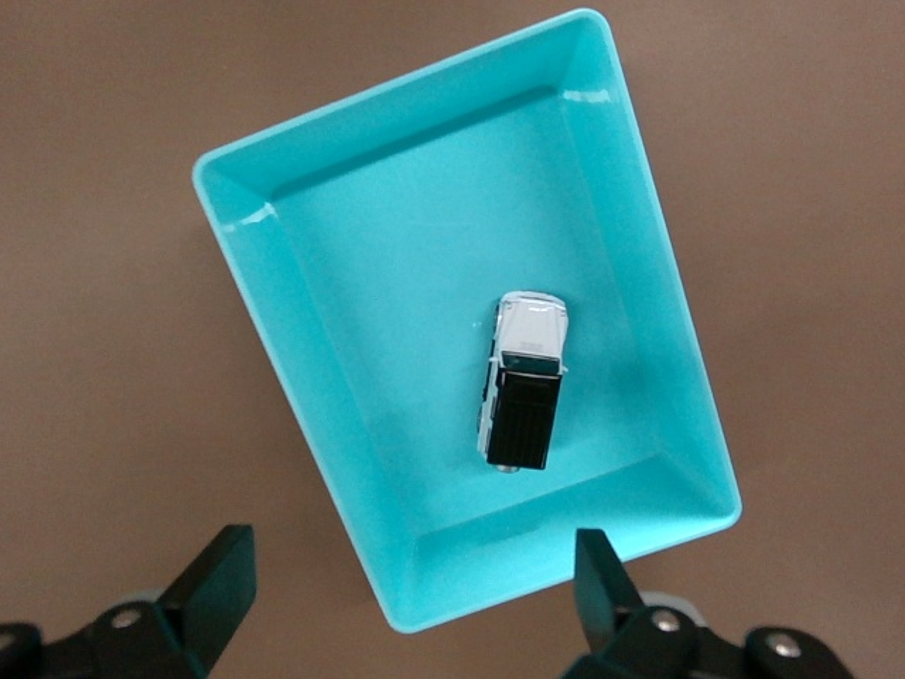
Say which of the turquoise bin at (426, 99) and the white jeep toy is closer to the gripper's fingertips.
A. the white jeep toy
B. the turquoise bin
A.

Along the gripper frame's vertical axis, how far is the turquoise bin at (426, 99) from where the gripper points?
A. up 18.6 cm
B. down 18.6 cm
A.

